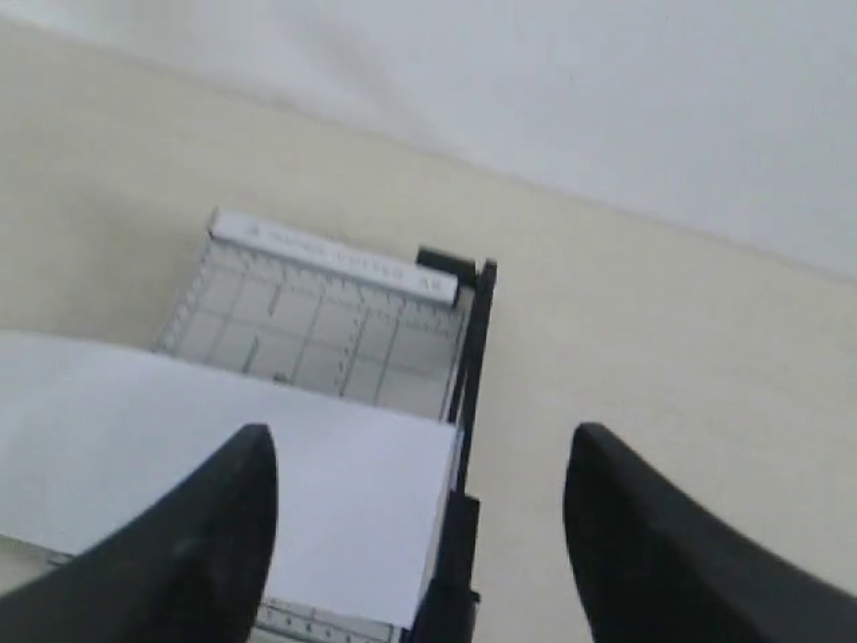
With respect to the gripper tips, the lateral displacement of the paper at 105,425 is 17.2 cm to the left.
